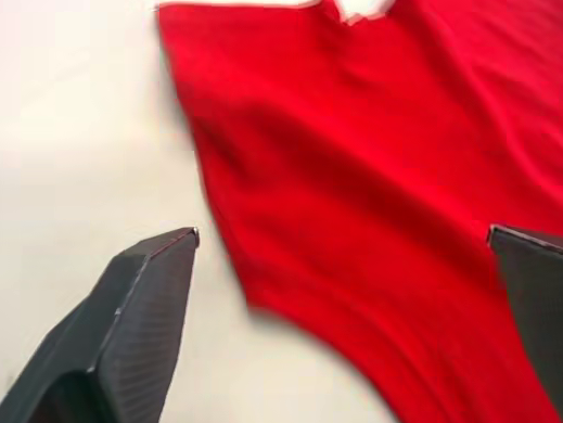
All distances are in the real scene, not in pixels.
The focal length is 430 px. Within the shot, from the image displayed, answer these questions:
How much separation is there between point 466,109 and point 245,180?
138 millimetres

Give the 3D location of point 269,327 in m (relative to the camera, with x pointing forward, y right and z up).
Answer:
(0.178, -0.005, -0.048)

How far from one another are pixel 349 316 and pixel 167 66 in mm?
176

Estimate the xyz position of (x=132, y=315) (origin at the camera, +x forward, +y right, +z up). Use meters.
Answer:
(0.067, -0.023, -0.016)

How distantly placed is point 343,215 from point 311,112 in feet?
0.208

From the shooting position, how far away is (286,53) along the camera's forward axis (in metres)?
0.258

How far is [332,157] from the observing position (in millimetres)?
219

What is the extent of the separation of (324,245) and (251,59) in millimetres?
126

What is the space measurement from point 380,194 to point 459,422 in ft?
0.340

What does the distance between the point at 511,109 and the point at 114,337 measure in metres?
0.263

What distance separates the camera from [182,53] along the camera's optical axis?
24.9 centimetres

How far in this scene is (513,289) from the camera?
0.290 ft

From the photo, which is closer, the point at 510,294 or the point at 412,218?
the point at 510,294

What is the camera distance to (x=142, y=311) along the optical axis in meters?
0.070

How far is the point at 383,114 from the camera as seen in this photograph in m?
0.240

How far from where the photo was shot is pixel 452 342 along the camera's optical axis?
0.583 feet

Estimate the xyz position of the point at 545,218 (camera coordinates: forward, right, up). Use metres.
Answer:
(0.209, 0.133, -0.004)

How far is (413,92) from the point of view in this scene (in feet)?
0.821

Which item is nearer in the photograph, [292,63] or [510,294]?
[510,294]

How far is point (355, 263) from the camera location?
19.4 centimetres

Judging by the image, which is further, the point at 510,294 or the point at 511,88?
the point at 511,88
